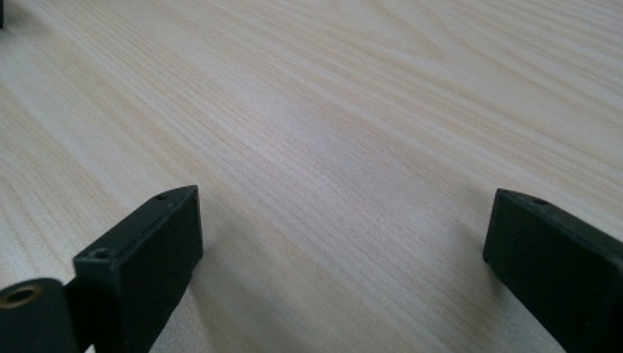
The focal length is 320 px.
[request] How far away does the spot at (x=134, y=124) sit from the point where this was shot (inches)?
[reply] The camera is 4.9in from the spot at (x=134, y=124).
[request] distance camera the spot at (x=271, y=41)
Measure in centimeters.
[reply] Roughly 14.5cm.
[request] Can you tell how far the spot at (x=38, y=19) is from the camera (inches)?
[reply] It's roughly 6.0in from the lens.
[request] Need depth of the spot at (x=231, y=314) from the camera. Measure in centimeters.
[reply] The depth is 9.2cm.
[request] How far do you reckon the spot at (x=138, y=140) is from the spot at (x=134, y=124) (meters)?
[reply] It comes to 0.008m.
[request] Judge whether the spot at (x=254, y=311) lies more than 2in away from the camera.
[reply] Yes.
